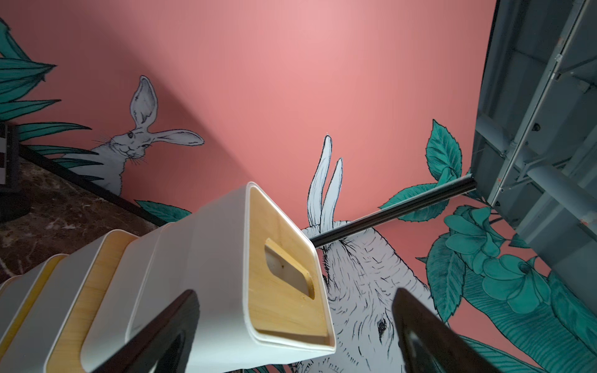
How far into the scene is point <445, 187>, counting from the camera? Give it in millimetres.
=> 746 mm.
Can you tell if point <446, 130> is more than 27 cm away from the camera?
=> Yes.
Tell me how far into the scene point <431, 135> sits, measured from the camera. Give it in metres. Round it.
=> 0.60 m.
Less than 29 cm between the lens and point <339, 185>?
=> No.
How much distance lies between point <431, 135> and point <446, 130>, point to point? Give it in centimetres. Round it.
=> 4 cm.
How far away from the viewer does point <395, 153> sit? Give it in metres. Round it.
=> 0.63 m.
